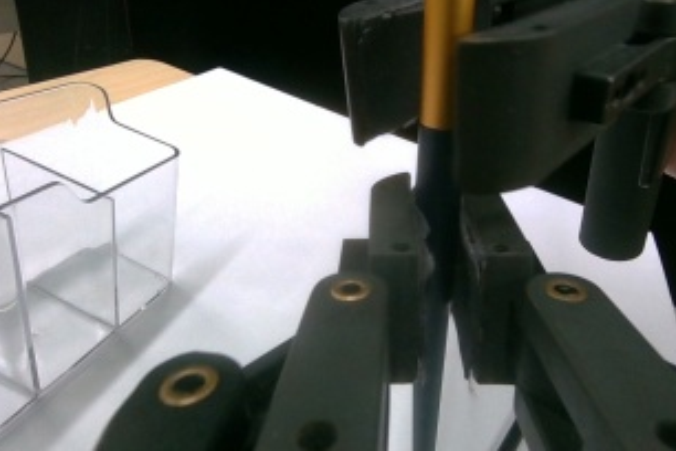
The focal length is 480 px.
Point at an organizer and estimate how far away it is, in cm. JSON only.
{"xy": [80, 235], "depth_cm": 18.4}
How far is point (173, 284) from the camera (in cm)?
26.9
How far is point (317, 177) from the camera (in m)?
0.405
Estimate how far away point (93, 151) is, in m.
0.237
